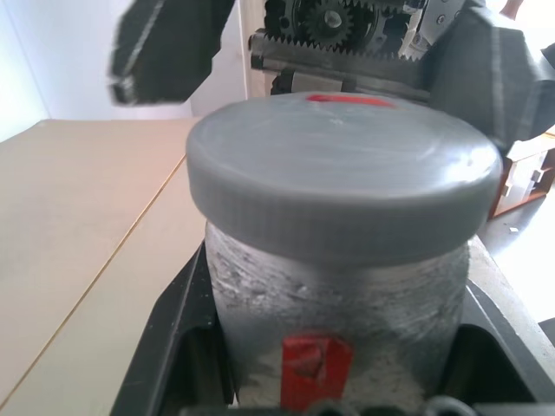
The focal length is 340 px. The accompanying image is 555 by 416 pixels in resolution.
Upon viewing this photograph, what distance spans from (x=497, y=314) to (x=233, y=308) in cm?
5.0

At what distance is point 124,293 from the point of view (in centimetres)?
31.1

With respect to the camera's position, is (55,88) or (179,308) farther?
(55,88)

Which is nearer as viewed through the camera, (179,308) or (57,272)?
(179,308)

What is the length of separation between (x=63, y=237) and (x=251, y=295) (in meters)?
0.411

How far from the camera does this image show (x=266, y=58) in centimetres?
11.7

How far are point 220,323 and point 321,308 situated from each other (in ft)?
0.063

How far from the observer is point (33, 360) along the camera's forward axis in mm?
255

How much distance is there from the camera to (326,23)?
10.9 cm

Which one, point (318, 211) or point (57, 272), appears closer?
point (318, 211)

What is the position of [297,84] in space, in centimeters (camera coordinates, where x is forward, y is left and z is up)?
(11.6, -0.6, 4.3)

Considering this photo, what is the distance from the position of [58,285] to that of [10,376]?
9.2 cm

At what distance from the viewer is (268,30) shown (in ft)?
0.376

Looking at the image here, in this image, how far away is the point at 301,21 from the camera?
0.363 ft

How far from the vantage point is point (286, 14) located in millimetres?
111

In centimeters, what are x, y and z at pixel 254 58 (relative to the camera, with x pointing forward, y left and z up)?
(11.8, 0.9, 5.3)

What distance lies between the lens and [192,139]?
63 mm

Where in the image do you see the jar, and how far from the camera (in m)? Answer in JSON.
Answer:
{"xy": [335, 303], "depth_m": 0.058}
